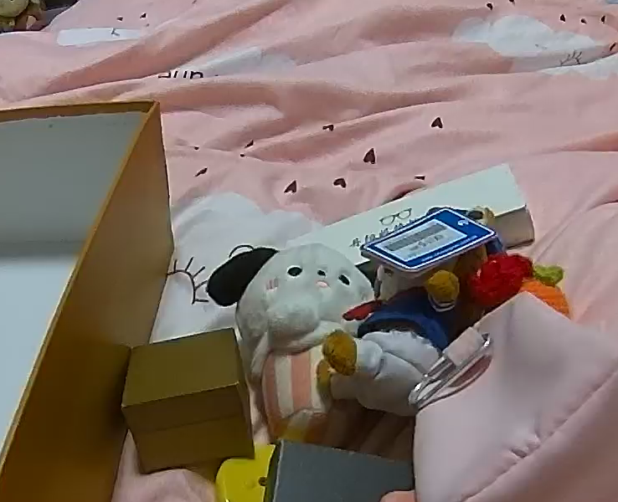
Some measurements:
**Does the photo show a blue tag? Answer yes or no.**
Yes

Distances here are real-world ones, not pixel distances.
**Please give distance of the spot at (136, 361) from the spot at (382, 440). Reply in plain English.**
Approximately 13.9 cm.

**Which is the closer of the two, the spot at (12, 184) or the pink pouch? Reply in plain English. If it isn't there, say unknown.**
Going with the pink pouch.

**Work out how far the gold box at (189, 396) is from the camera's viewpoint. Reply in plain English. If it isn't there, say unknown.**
The gold box at (189, 396) sits about 29.4 cm away.

